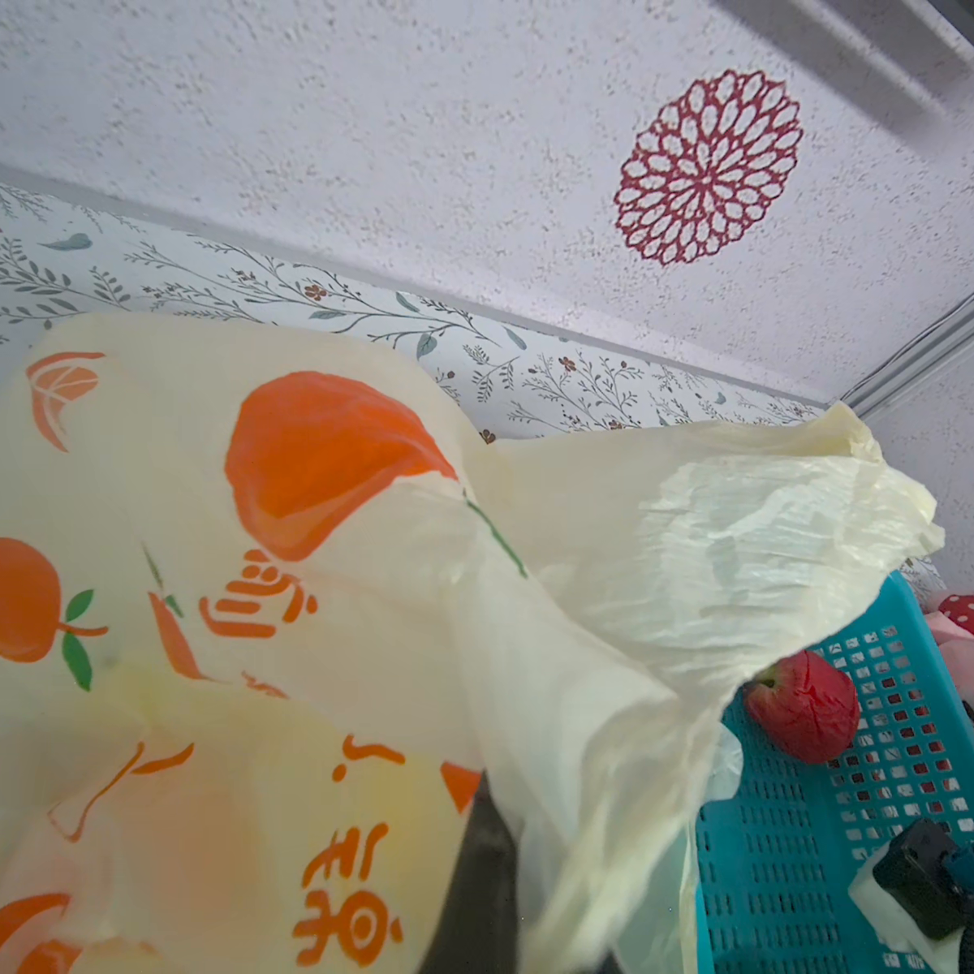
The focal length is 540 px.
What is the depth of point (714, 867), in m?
0.333
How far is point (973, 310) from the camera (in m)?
0.686
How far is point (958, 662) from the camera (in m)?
0.486
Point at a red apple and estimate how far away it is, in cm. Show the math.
Position in the image: (803, 704)
Edge pixels: (769, 738), (847, 676)
Apparent size = √((847 - 769)² + (738 - 676)²) = 100 px
Real size ≈ 7.0 cm
Distance from the camera = focal length · real size / apparent size = 540 · 7.0 / 100 = 37.8 cm
